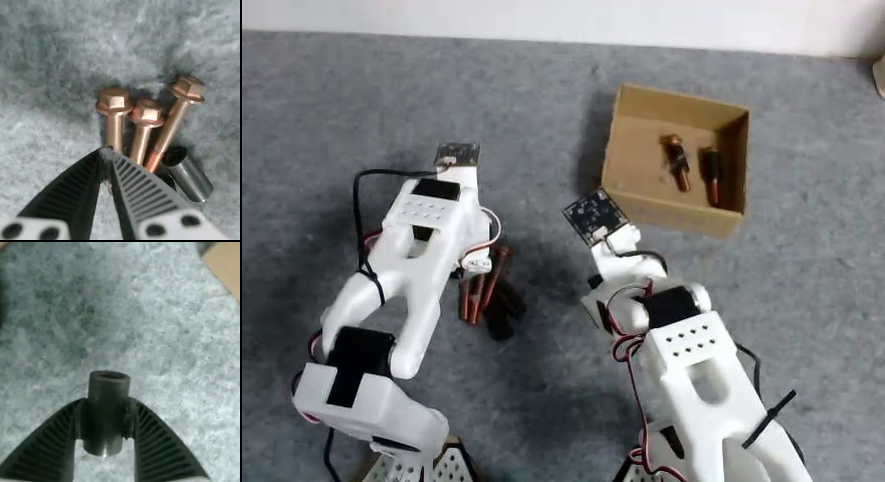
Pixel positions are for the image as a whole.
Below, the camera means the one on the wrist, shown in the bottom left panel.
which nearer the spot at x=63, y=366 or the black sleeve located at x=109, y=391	The black sleeve located at x=109, y=391.
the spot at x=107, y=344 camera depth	17.1 centimetres.
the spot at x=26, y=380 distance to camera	16.5 centimetres.
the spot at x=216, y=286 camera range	18.2 centimetres.
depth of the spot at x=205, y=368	17.8 centimetres.
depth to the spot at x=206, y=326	18.0 centimetres.
